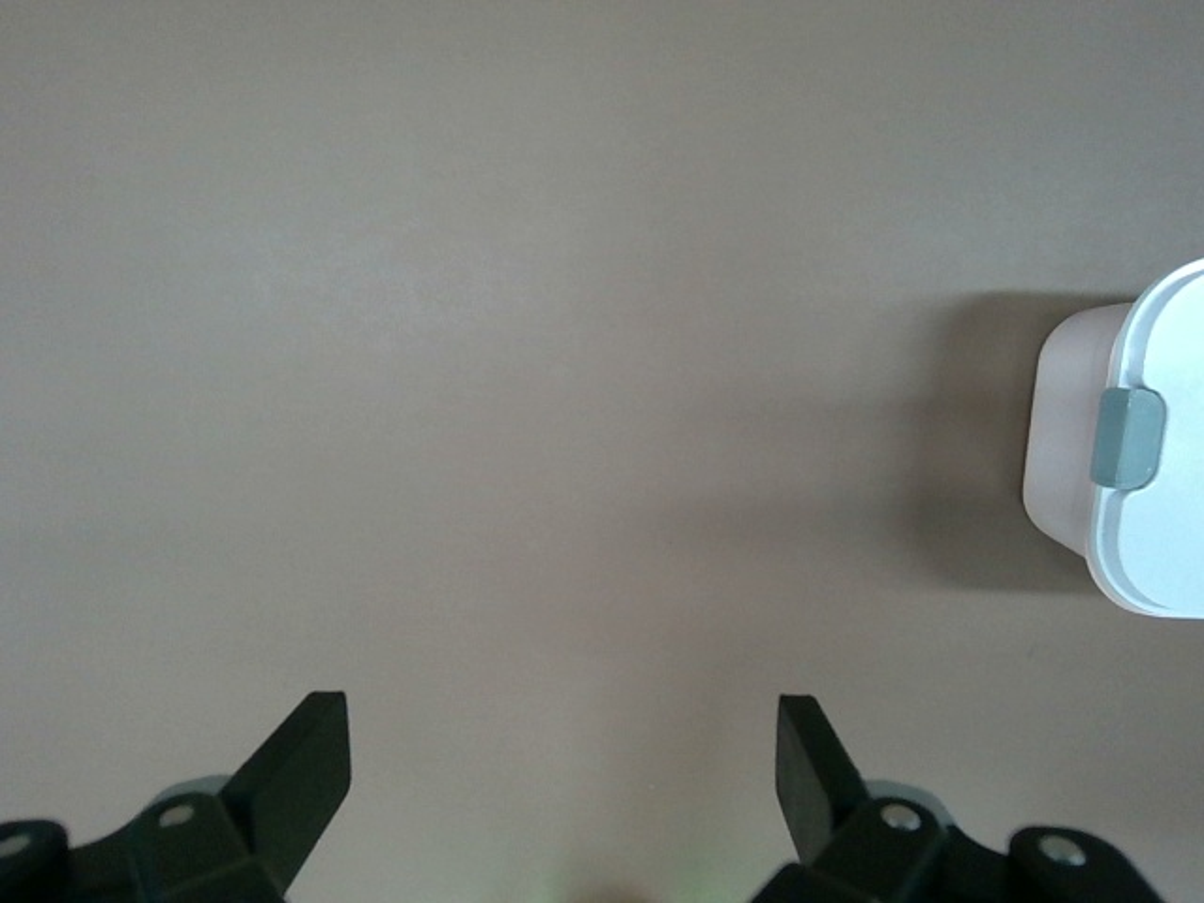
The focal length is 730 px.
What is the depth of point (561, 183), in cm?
59.3
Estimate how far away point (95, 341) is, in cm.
61.8
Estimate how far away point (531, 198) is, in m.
0.596
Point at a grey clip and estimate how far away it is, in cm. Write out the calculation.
Position in the image: (1129, 435)
Opposite edges: (1121, 492), (1136, 387)
Span in the image = sqrt((1136 - 1121)^2 + (492 - 387)^2) = 106 px
Actual span ≈ 6.8 cm
Depth = focal length * actual span / span in the image = 730 * 6.8 / 106 = 46.8 cm
